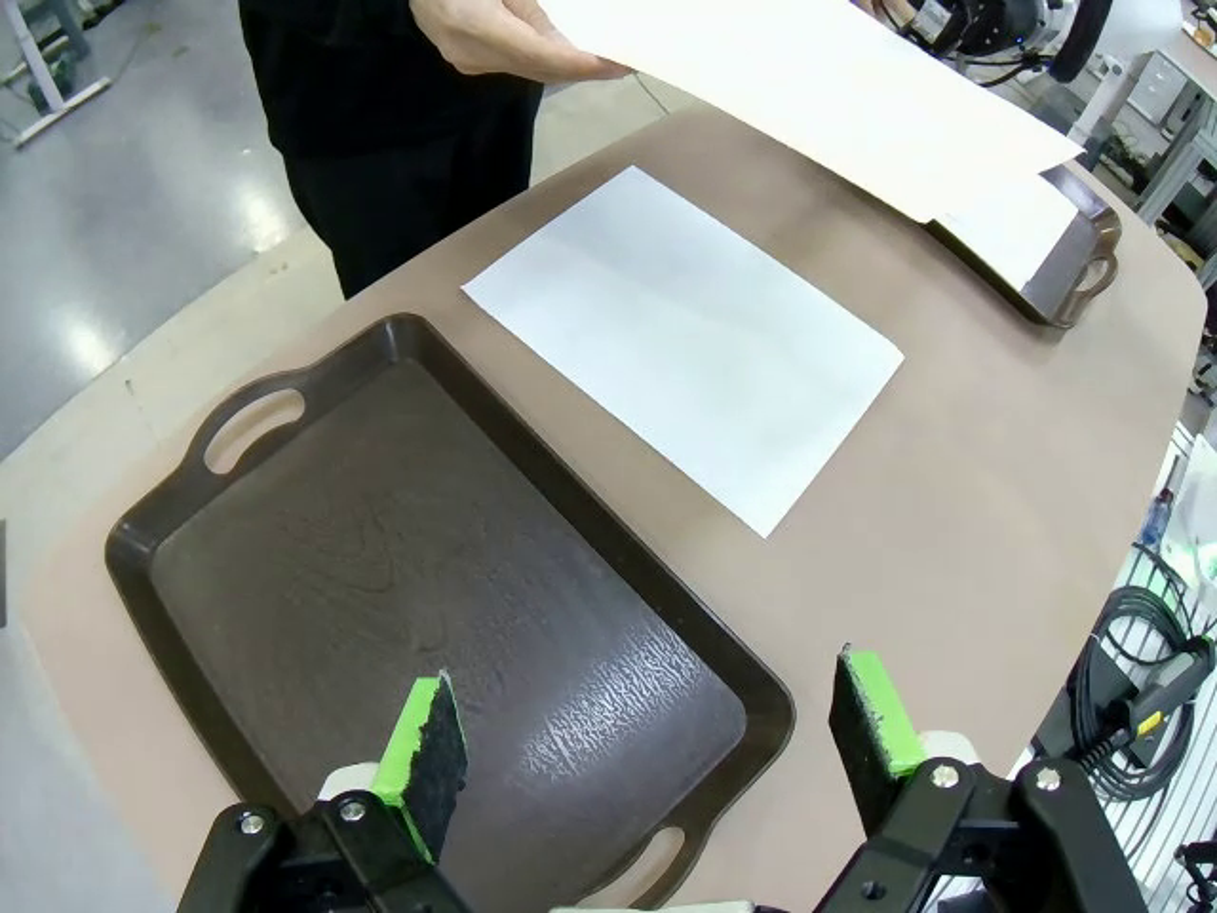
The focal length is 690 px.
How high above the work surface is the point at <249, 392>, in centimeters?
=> Its height is 3.4 cm.
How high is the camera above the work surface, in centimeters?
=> The camera is at 42.4 cm.
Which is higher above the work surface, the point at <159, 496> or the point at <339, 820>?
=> It's the point at <339, 820>.
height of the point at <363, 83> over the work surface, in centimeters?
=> It's 6.1 cm up.
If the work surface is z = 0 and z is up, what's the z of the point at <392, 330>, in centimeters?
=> Its height is 2.5 cm.
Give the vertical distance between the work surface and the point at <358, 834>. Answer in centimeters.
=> It's 32.0 cm up.
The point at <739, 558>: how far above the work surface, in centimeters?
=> It's 0.0 cm up.
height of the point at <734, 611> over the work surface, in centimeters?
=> Its height is 0.0 cm.
